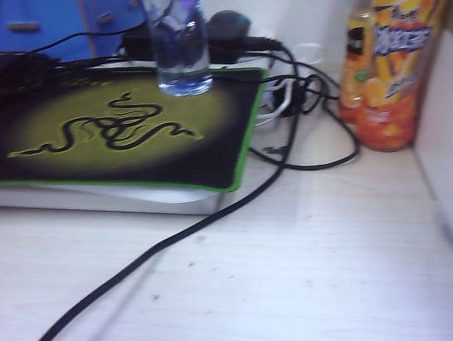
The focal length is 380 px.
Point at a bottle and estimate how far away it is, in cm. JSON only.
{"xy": [177, 22], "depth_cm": 36.7}
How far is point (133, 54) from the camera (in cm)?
51.4
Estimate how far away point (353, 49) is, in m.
0.439
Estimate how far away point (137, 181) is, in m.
0.284
